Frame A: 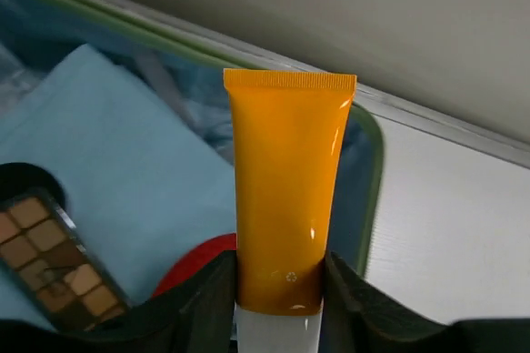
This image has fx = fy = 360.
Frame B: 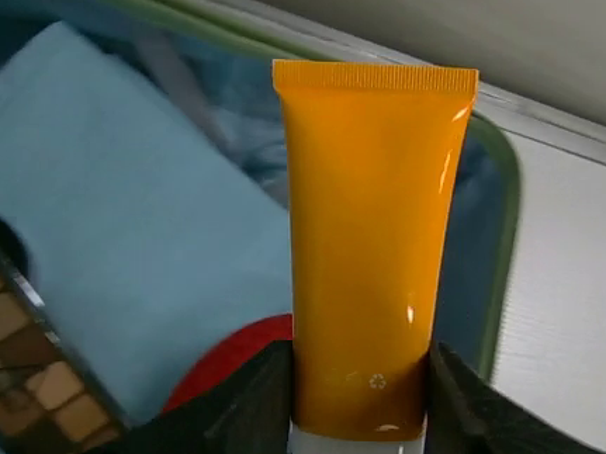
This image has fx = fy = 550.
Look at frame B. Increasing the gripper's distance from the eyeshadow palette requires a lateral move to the right.
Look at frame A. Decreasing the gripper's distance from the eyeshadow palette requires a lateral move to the left.
